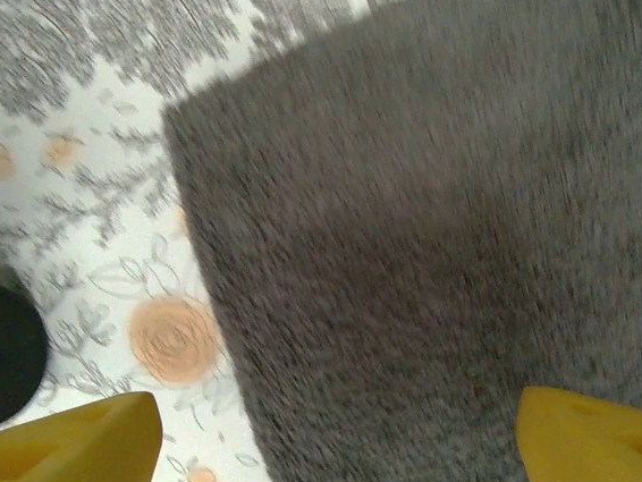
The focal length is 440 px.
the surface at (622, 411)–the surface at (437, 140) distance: 83 millimeters
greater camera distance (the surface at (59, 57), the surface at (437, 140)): the surface at (59, 57)
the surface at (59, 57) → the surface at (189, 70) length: 56 millimeters
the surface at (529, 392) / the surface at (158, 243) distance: 148 millimeters
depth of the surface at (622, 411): 75 millimeters
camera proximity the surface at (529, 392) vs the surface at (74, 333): the surface at (529, 392)
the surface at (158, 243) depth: 183 millimeters
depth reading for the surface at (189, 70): 171 millimeters
